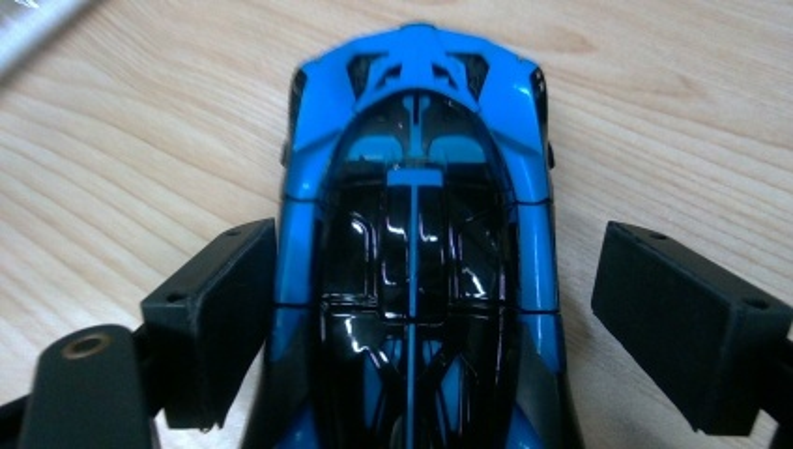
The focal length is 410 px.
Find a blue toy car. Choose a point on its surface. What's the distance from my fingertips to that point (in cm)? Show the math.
Where the fingertips would meet: at (428, 247), depth ≈ 11.2 cm
Blue toy car: at (414, 350), depth ≈ 7.5 cm
Ahead = object depth − fingertip depth = 7.5 − 11.2 = -3.7 cm
Right of the fingertips ≈ -0.5 cm
Down from the fingertips ≈ 1.7 cm
Straight-line distance = √(ahead² + right² + down²) = √((-3.7)² + (-0.5)² + 1.7²) = 4.1 cm
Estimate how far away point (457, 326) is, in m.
0.08
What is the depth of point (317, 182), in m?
0.09
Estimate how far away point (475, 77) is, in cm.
9.1
